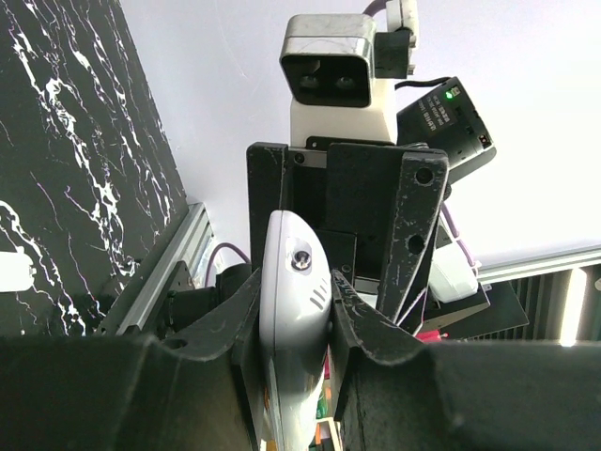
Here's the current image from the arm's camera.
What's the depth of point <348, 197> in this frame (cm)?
Looks like 19.5cm.
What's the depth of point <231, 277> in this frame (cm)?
Looks like 45.9cm.
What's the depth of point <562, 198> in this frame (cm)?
Looks like 77.5cm.
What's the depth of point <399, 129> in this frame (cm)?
Looks like 25.2cm.
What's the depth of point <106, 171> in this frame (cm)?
Looks like 41.0cm.
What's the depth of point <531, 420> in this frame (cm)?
Looks like 3.0cm.
